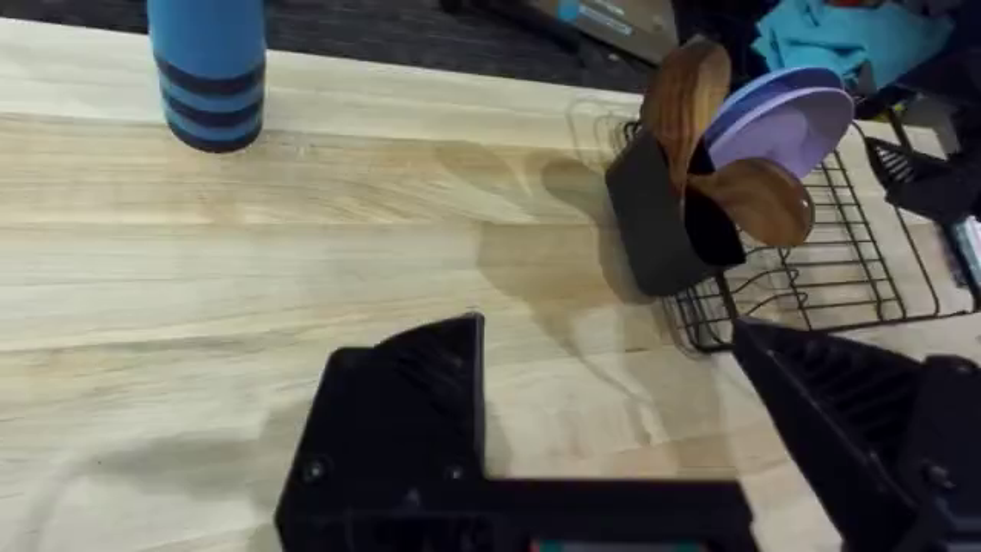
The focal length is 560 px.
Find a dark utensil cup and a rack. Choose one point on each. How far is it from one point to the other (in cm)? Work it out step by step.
Dark utensil cup: pixel (682, 246), depth ≈ 46.6 cm
Rack: pixel (777, 289), depth ≈ 66.7 cm
Gap across the image ≈ 18.8 cm
Depth gap = 66.7 - 46.6 = 20.1 cm
Distance = sqrt(gap across the image^2 + depth gap^2) = sqrt(18.8^2 + 20.1^2) = 27.5 cm
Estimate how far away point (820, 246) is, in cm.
72.6
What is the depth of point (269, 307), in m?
0.439
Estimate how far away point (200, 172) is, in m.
0.456
